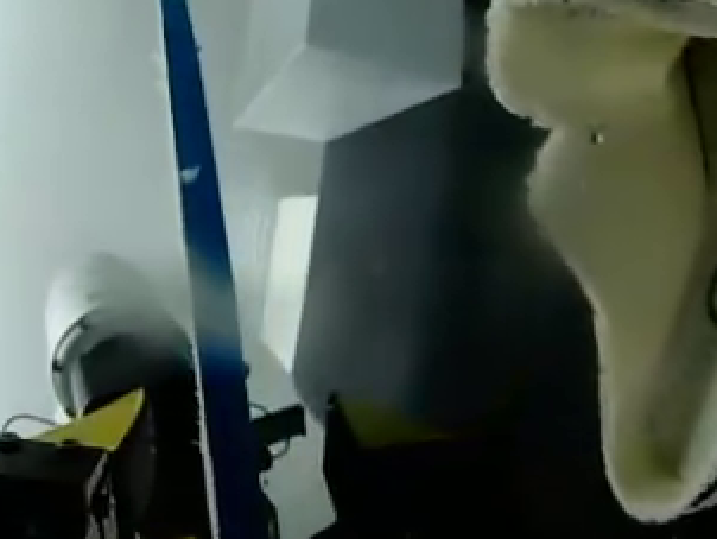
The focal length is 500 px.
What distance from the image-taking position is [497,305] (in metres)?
0.341

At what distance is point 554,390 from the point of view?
278 mm

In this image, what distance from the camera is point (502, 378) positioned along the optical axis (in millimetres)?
325

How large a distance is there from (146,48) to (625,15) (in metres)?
1.628

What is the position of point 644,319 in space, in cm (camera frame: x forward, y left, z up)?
(17.0, -11.1, -2.1)

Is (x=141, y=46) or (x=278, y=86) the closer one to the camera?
(x=278, y=86)

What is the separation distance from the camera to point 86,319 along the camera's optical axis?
0.860 feet

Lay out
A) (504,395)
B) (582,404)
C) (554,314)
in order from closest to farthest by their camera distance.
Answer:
(582,404) → (554,314) → (504,395)

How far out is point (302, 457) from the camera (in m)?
1.760

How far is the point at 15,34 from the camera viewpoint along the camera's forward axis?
1.230m

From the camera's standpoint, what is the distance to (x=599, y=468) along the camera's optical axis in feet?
0.761

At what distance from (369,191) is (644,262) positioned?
42.7 centimetres

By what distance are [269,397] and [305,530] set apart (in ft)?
2.078

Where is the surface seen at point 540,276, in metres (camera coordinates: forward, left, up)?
(0.304, -0.116, -0.006)

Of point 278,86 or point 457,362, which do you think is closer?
point 457,362

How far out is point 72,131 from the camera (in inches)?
53.21

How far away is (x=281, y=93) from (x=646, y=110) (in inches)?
15.94
